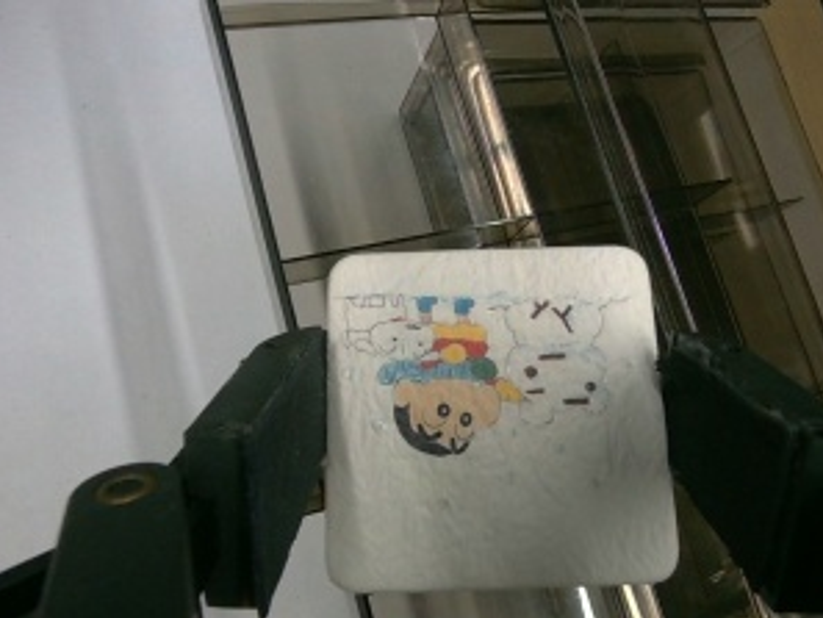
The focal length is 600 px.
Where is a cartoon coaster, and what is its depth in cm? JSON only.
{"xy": [497, 478], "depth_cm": 9.0}
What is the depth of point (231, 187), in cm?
21.6
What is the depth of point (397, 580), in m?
0.088
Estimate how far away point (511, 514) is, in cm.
8.9
